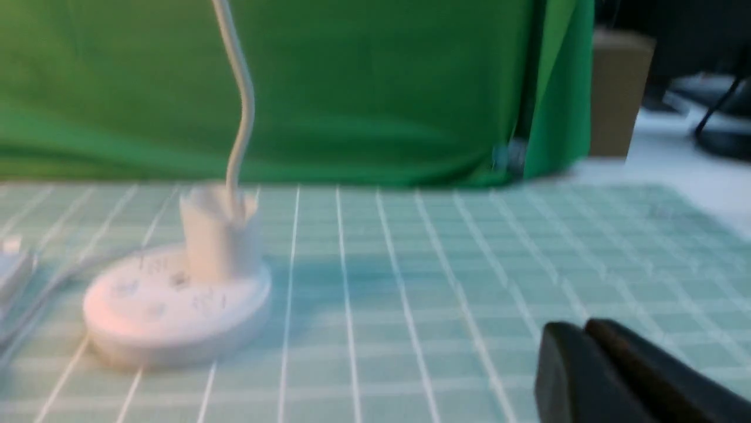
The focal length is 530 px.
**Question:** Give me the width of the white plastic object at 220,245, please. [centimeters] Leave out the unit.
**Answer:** 6.0

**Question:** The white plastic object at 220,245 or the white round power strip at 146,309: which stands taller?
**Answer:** white plastic object

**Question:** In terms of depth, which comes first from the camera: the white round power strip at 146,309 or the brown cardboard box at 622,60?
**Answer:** white round power strip

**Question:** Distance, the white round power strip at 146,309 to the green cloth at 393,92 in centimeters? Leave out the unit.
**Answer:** 37.5

